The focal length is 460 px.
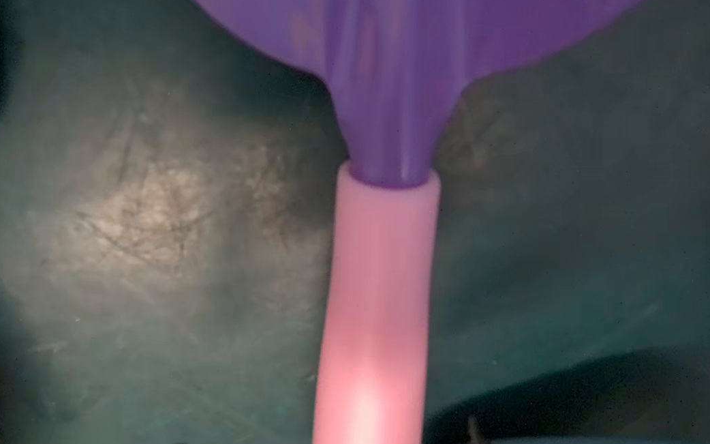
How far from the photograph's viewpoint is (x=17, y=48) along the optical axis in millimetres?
70

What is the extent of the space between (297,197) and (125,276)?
1.68 inches

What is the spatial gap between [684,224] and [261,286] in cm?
9.1

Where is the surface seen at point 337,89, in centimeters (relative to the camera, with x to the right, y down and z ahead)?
(-0.3, -1.9, 7.0)

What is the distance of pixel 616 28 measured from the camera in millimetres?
79

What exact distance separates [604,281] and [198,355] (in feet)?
0.322

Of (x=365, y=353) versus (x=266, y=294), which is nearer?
(x=365, y=353)

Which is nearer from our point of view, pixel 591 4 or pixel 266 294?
pixel 591 4

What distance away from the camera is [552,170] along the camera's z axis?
0.304ft

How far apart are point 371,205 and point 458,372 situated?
0.067 metres

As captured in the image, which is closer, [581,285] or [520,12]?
[520,12]

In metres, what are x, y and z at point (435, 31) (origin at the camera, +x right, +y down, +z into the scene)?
(0.011, -0.026, 0.068)

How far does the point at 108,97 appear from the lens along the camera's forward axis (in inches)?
2.99

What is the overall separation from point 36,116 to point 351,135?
0.056m

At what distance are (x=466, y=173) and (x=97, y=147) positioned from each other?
7.0cm

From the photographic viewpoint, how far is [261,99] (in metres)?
0.079

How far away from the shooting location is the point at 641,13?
0.078 meters

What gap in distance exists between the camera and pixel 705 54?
8.3 cm

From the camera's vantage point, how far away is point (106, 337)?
0.350 ft

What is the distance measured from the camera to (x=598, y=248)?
0.343ft

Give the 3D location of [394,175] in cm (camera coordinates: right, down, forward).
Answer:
(0.6, -0.7, 7.5)
